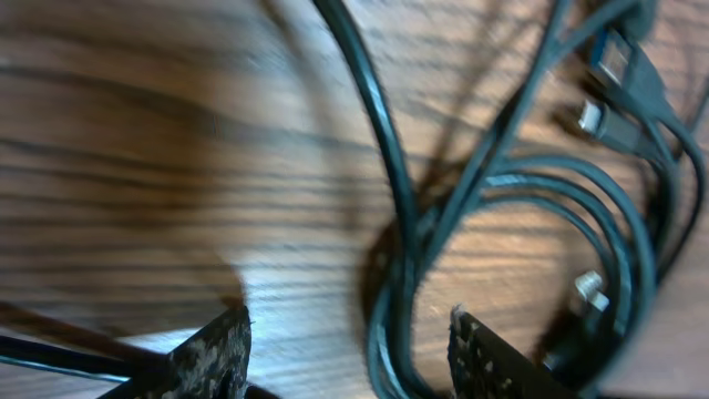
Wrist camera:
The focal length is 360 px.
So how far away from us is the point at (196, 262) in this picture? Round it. Relative to the camera, the point at (196, 262) sits at a depth of 0.09 m.
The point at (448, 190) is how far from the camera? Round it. The depth at the point at (448, 190) is 0.11 m.
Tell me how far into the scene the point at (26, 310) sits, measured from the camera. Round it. The range from the camera to the point at (26, 310) is 0.08 m.
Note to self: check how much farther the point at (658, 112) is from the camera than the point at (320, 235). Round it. Measured from the camera, the point at (658, 112) sits behind the point at (320, 235) by 0.02 m.
